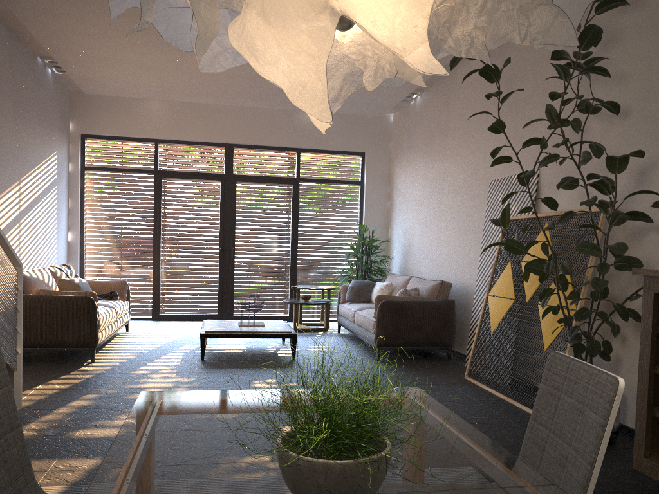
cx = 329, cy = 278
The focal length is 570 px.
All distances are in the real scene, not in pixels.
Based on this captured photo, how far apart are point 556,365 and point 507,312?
3.50m

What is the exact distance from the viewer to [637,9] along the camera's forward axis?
157 inches

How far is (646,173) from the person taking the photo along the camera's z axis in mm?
3859

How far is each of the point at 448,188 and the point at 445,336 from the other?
1969 mm

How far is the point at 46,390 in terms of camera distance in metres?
4.68

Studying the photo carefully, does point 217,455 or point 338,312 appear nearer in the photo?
point 217,455

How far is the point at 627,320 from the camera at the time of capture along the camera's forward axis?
3.49 meters

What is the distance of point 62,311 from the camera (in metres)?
5.69

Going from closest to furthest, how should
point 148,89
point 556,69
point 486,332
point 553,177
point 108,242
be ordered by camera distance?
point 556,69, point 553,177, point 486,332, point 148,89, point 108,242

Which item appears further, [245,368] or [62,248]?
[62,248]

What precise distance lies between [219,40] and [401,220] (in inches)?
308

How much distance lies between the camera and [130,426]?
1.57 meters

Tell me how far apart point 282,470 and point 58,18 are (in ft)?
19.5

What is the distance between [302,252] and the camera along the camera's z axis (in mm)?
9682

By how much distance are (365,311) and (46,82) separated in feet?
17.0

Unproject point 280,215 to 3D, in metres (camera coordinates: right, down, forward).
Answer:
(-0.82, -1.05, 9.58)

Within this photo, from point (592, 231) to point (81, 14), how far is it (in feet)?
16.6

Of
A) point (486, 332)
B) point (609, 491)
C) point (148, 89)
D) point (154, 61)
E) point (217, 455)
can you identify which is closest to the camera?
point (217, 455)

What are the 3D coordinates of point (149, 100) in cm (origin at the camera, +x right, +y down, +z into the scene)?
(-282, -280, 893)

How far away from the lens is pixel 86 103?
8761 millimetres

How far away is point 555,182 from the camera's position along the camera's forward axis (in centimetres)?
491

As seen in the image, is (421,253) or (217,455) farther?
(421,253)

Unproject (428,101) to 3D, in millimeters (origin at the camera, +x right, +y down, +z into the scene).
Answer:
(1394, -2484, 7991)
